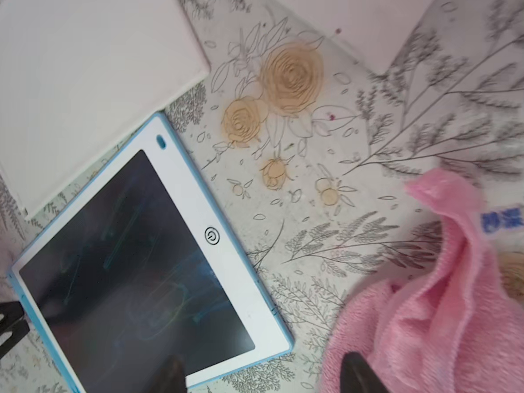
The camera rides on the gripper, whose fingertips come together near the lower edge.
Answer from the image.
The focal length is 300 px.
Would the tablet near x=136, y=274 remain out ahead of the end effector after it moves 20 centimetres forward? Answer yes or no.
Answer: no
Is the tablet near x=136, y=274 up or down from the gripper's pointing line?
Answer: down
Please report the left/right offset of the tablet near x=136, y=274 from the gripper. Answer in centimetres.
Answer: left: 10.3 centimetres
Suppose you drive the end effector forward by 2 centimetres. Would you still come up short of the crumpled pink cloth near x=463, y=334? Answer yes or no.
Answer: yes
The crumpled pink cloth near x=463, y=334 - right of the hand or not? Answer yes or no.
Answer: yes
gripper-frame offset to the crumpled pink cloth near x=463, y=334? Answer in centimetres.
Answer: right: 10.1 centimetres, down: 3.3 centimetres and forward: 4.6 centimetres
